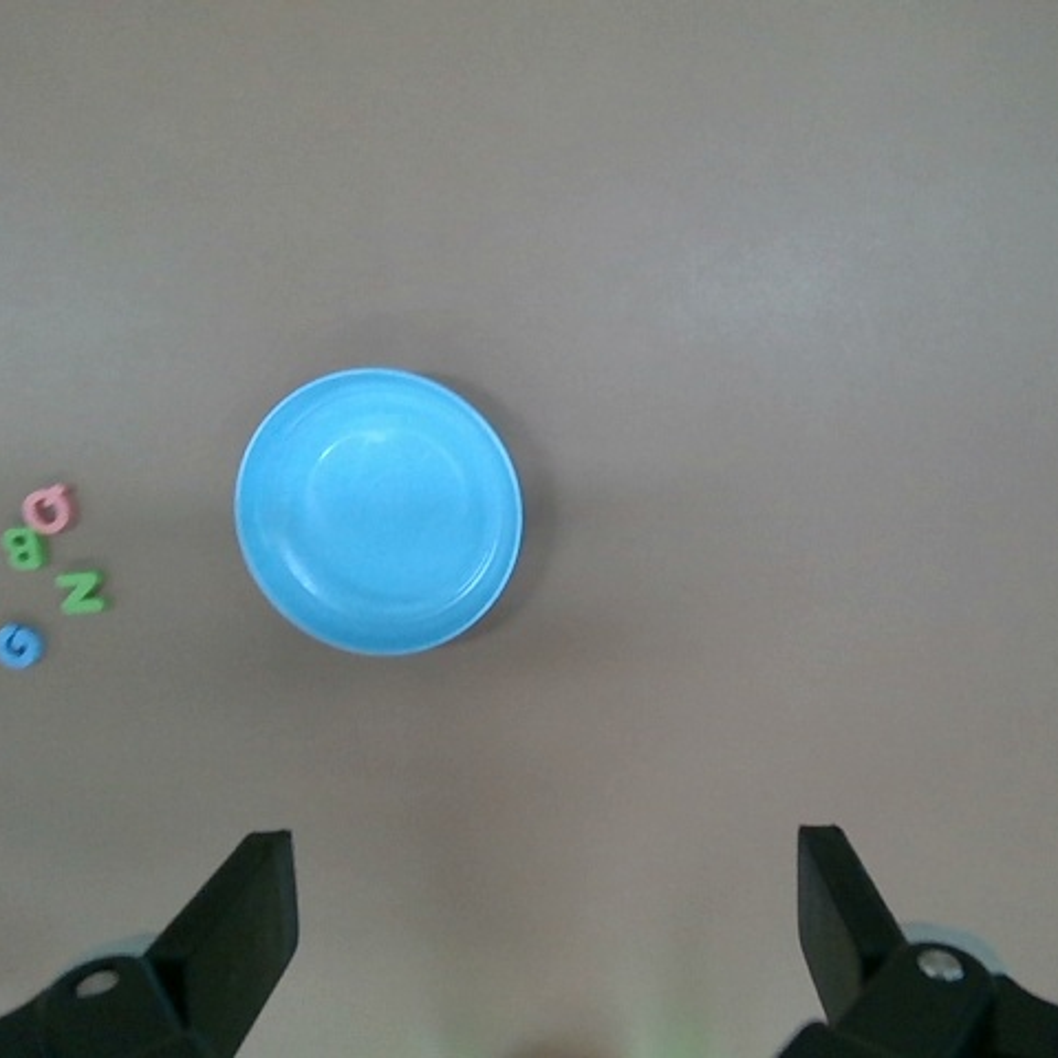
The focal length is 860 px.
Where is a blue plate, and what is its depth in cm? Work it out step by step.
Pixel: (380, 510)
Edges: (234, 512), (523, 512)
Apparent size = 523 - 234 = 289 px
True size: about 20.1 cm
Depth = focal length * true size / apparent size = 860 * 20.1 / 289 = 59.8 cm
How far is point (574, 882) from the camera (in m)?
0.655
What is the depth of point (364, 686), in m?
0.633
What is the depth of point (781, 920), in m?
0.654
